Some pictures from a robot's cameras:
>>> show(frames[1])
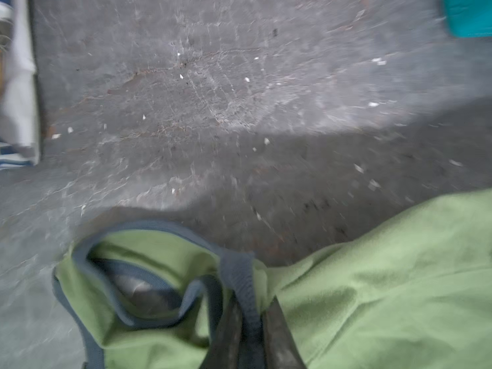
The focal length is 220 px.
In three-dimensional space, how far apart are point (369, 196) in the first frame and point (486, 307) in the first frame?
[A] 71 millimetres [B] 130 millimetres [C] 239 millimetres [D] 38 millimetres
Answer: [B] 130 millimetres
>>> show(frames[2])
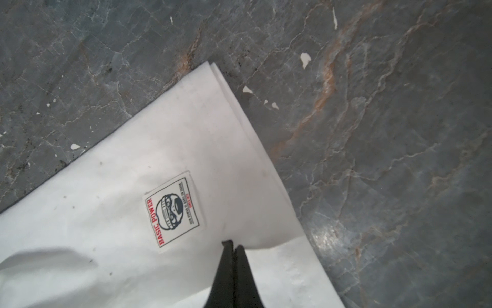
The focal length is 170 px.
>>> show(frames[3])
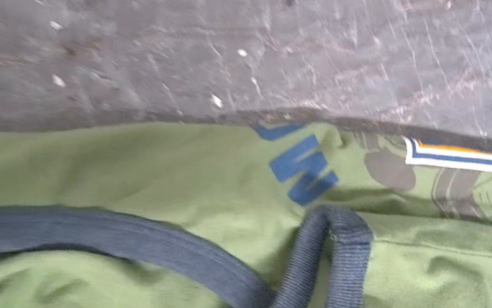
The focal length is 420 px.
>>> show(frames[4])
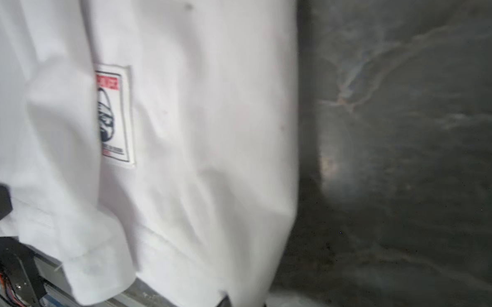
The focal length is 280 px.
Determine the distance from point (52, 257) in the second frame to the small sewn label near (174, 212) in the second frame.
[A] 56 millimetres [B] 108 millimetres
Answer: [B] 108 millimetres
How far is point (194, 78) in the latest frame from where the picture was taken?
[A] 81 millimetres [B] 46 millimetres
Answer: [A] 81 millimetres
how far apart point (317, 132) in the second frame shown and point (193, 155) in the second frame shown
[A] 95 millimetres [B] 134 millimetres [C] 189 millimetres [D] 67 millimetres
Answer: [A] 95 millimetres
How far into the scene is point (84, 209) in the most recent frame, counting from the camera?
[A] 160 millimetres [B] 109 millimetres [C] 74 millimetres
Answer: [B] 109 millimetres
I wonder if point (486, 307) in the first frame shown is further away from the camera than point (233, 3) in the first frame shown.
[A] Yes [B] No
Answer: [B] No
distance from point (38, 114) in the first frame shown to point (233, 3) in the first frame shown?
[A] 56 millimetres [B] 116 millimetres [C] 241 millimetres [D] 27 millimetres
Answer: [C] 241 millimetres
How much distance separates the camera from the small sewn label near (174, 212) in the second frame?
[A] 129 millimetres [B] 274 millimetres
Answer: [A] 129 millimetres
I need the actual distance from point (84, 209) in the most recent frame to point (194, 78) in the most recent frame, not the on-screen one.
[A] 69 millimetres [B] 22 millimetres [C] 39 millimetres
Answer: [A] 69 millimetres
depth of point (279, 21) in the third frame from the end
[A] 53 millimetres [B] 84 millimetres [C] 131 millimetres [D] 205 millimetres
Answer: [C] 131 millimetres
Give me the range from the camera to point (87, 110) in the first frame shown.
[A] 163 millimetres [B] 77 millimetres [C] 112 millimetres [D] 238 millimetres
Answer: [D] 238 millimetres
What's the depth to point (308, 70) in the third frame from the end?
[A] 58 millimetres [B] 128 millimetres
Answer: [B] 128 millimetres
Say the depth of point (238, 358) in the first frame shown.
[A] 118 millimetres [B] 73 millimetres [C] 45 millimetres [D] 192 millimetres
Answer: [B] 73 millimetres
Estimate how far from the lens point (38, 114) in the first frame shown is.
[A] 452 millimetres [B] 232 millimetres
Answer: [B] 232 millimetres
